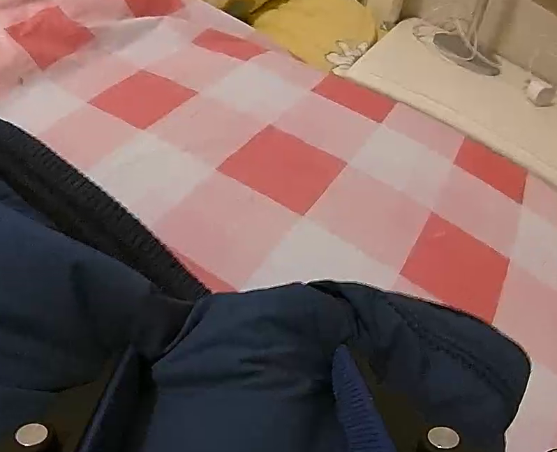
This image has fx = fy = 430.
- Point 514,10 or the jacket near 262,360, farther from camera?
- point 514,10
- From where the camera sits, does point 436,300 lie nearer than the white nightstand near 493,102?
- yes
- Find which of point 555,407 and point 268,446 lies farther from the camera.
- point 555,407
- How far away from the viewer does point 199,448 sit? Round it.
- 9 cm
- Which is the more distant of point 357,194 and point 365,14?
- point 365,14
